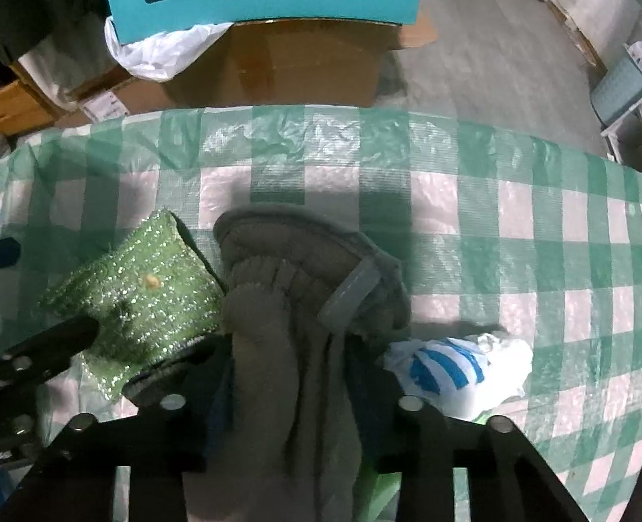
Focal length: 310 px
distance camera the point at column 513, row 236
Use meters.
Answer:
Around 0.170 m.
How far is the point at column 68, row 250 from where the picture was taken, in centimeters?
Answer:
Around 15.6 cm.
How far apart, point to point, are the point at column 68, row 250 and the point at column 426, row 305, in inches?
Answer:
Around 8.8 in.
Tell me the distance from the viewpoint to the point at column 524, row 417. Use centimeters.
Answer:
Around 15.6 cm.
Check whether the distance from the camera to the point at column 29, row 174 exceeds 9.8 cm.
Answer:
Yes.
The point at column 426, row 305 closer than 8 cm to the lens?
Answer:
No.
